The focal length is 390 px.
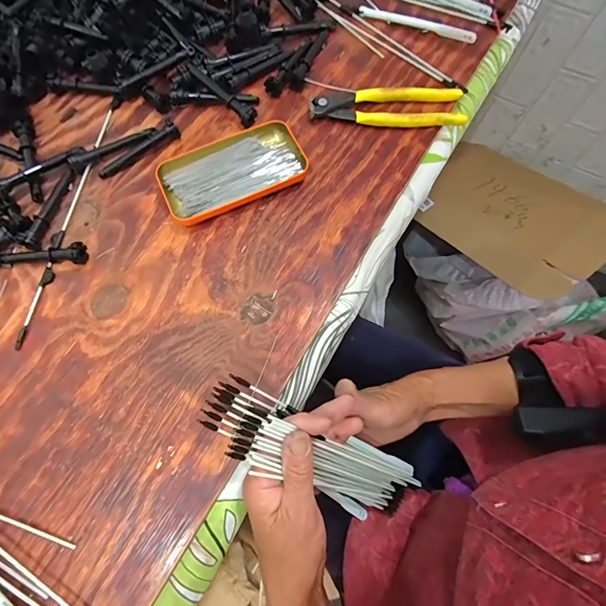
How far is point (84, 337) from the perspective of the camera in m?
0.342

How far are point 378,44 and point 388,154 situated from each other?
0.165 metres

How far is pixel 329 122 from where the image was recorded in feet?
1.413

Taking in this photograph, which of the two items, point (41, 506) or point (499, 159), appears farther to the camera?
point (499, 159)

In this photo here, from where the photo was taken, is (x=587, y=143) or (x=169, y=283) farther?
(x=587, y=143)

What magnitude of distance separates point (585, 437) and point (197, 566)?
34.9 centimetres

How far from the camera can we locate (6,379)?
12.92 inches

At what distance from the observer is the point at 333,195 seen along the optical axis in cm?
40.2

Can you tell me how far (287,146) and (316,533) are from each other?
356 mm

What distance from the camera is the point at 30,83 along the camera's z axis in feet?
1.372

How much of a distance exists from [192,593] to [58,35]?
594 mm

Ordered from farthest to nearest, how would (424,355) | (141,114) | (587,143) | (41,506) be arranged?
(587,143) → (424,355) → (141,114) → (41,506)

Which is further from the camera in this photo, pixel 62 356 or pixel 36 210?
pixel 36 210

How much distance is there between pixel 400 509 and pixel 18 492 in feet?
1.270

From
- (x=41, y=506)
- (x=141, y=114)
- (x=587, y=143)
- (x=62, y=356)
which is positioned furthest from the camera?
(x=587, y=143)

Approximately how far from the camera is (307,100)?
1.437 feet

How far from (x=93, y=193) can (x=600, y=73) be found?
100.9 centimetres

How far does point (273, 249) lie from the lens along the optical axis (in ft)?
1.229

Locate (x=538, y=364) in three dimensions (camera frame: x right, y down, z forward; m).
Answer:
(0.226, 0.059, 0.388)

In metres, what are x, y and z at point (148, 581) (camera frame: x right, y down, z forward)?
(-0.116, 0.207, 0.286)

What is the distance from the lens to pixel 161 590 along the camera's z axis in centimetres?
29.0

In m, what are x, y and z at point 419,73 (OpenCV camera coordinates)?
(0.137, -0.272, 0.466)

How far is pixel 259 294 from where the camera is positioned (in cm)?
36.1
